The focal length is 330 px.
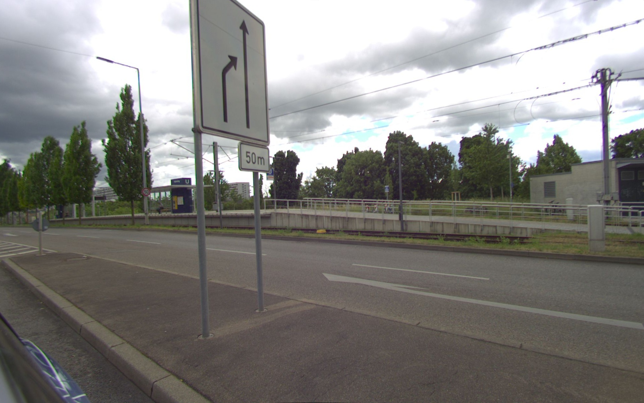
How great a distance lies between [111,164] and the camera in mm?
25091

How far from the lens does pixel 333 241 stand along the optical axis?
12.5m

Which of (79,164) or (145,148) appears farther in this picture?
(79,164)

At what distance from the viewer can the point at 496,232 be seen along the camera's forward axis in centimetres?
1526

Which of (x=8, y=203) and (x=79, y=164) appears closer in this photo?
(x=79, y=164)

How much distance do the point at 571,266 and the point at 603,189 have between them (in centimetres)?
2169

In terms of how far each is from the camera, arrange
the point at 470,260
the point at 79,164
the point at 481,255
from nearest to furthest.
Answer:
1. the point at 470,260
2. the point at 481,255
3. the point at 79,164

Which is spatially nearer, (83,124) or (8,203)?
(83,124)

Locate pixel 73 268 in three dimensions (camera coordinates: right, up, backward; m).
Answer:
(-5.47, -1.50, -7.52)

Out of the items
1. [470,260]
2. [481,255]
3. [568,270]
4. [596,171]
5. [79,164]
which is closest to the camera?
[568,270]

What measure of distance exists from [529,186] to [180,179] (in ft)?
119

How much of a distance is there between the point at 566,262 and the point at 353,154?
42.1 metres

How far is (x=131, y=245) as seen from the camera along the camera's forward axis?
13517 millimetres

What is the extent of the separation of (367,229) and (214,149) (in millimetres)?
18378

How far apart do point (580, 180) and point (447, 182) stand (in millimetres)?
19849

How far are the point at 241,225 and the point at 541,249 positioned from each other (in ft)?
69.3

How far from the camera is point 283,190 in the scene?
56848 mm

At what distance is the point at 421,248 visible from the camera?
10452mm

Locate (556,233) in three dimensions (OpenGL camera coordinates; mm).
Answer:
(9662, -1303, -13512)

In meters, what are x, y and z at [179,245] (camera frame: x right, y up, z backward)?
(-5.45, -1.73, -13.27)

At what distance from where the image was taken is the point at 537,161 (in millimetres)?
43313

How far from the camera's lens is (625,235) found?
12281 mm

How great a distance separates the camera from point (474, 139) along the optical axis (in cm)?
4305
